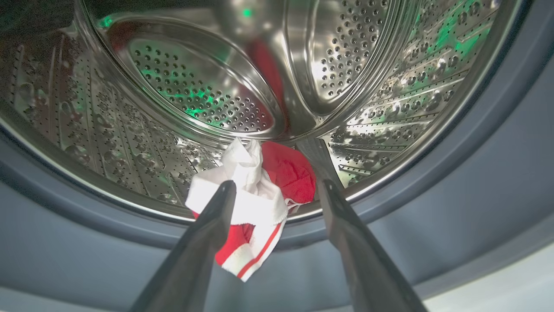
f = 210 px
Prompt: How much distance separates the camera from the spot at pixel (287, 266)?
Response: The camera sees the spot at pixel (287, 266) at a depth of 172 mm.

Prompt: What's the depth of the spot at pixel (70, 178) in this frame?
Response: The distance between the camera and the spot at pixel (70, 178) comes out to 153 mm.

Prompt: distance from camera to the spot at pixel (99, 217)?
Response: The distance between the camera and the spot at pixel (99, 217) comes out to 157 mm.

